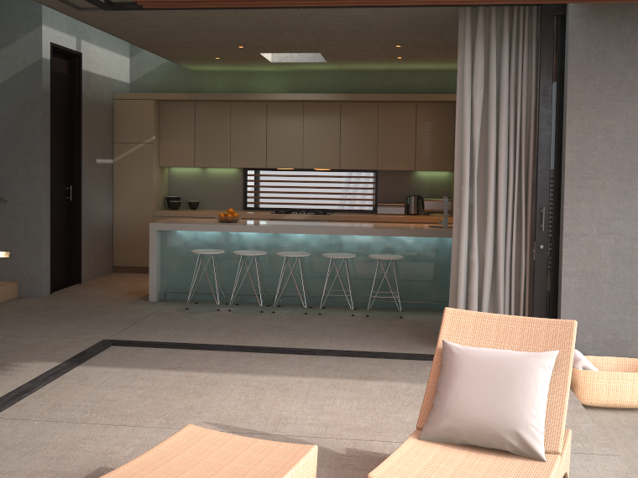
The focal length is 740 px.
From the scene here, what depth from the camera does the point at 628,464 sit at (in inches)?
178

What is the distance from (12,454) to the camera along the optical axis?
13.5ft

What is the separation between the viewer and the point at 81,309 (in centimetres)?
798

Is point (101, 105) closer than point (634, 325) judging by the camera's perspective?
No

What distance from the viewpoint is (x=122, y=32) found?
7.68 m

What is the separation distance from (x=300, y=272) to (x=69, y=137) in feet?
11.7

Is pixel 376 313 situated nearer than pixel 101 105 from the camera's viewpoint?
Yes

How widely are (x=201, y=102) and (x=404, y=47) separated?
3.41m

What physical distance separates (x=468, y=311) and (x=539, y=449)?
87cm

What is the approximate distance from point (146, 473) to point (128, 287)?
6.47 metres

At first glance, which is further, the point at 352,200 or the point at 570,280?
the point at 352,200

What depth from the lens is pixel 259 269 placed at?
27.9 feet

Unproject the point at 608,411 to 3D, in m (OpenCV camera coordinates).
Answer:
(2.10, 1.25, 5.47)

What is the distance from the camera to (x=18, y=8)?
8371 mm

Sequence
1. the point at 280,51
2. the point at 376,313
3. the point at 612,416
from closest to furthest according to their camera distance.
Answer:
the point at 612,416, the point at 376,313, the point at 280,51

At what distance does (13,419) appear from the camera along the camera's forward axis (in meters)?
4.65

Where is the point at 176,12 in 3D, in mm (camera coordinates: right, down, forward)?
(-1297, -2060, 6651)

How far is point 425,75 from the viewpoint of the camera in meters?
10.5

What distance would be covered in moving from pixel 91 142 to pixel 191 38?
257 centimetres

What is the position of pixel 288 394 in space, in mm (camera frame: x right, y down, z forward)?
(-214, 1082, 5240)

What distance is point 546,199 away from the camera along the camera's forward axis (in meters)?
5.96

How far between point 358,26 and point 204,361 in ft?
11.6

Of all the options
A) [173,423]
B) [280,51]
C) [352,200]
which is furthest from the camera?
[352,200]
